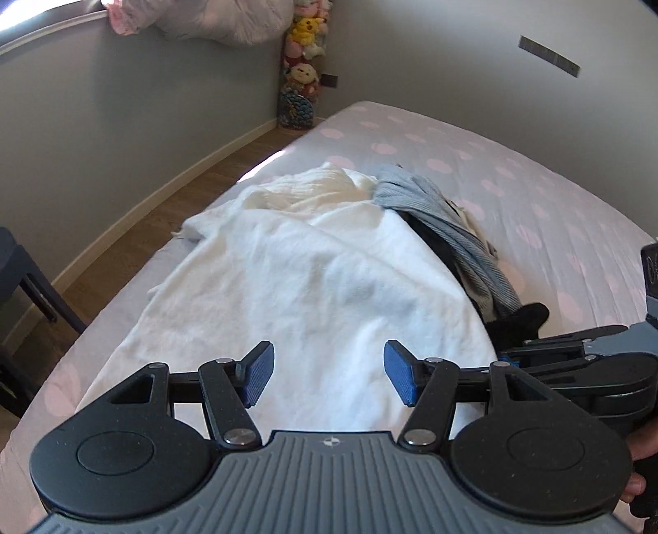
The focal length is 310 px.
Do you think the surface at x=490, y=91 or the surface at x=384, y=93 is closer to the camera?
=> surface at x=490, y=91
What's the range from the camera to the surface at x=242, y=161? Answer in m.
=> 1.47
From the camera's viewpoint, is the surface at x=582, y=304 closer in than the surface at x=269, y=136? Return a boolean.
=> True
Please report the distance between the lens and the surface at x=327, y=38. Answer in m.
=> 1.50
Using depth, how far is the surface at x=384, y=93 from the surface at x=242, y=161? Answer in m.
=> 0.98
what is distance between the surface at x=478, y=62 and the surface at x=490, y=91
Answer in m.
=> 0.19
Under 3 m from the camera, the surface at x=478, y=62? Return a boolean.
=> True
